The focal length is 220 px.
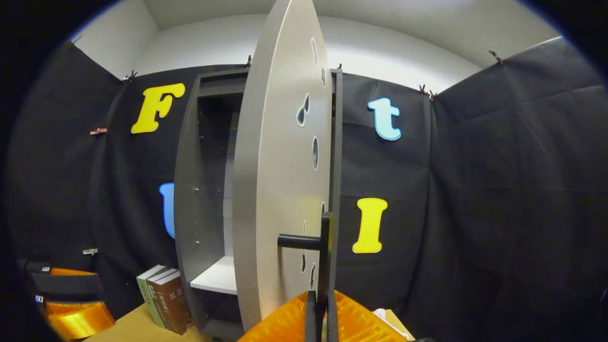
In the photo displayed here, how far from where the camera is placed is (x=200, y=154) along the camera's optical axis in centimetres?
52.9

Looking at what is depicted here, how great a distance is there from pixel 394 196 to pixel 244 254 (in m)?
1.001

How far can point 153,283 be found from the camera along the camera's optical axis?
446 millimetres

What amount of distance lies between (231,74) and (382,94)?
0.827 metres

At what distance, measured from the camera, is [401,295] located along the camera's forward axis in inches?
36.68

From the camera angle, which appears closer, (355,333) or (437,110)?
(355,333)

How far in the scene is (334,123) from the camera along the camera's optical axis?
0.465 metres

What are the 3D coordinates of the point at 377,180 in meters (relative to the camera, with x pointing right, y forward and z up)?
(0.350, 0.977, -0.046)

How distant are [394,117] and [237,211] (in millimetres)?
1094

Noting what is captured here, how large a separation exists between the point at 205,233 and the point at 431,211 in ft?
3.419

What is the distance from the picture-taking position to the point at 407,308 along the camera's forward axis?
0.908 meters

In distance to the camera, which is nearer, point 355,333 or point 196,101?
point 355,333

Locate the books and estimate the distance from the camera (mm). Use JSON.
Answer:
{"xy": [165, 297], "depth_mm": 443}

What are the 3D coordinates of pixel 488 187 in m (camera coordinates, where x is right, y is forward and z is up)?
(0.756, 0.633, -0.048)

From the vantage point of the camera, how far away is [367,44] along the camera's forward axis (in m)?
1.184

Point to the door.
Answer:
(280, 171)

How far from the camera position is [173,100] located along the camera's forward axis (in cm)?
84.3

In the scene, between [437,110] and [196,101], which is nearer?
[196,101]

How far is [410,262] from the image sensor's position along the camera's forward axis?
0.957 metres
